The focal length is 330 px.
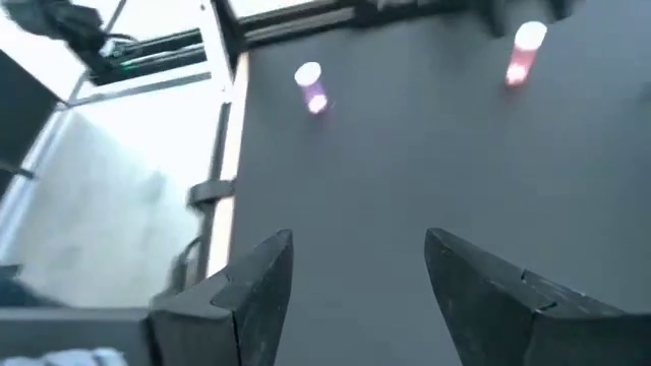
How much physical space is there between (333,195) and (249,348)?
0.311 m

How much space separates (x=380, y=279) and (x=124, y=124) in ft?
6.762

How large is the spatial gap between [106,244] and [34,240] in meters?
0.457

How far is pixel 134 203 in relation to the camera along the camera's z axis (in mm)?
1583

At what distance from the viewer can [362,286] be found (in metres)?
0.317

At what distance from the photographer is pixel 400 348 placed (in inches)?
11.17

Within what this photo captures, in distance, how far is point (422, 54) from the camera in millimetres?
457

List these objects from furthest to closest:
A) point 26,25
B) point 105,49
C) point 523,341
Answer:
point 105,49
point 26,25
point 523,341

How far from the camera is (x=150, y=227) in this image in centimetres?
149.0

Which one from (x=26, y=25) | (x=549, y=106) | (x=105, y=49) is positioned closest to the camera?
(x=549, y=106)

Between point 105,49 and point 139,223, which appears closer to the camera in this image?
point 105,49

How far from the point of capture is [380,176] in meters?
0.374

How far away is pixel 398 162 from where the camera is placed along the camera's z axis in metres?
0.378

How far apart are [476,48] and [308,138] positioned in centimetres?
25.8

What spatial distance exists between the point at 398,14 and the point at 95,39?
48.6 cm

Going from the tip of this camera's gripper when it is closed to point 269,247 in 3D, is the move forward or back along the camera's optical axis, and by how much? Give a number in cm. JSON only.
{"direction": "back", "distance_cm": 2.0}

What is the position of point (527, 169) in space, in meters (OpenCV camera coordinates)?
(0.209, -0.017, 0.341)

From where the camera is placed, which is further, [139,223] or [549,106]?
[139,223]

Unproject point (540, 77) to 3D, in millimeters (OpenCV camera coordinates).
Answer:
(258, -130, 395)

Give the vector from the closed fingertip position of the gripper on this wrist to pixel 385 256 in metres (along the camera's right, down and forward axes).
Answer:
(0.047, 0.052, 0.218)

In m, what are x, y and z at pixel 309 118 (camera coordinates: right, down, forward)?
(-0.023, -0.090, 0.442)

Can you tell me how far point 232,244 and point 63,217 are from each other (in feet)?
5.779

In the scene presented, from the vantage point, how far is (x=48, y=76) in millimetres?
2284

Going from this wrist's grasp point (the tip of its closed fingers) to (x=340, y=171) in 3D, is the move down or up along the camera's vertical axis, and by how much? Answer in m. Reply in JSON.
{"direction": "up", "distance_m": 0.035}

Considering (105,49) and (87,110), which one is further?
(87,110)

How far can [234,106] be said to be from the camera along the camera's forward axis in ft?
1.591

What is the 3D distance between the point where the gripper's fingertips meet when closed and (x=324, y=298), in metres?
0.229
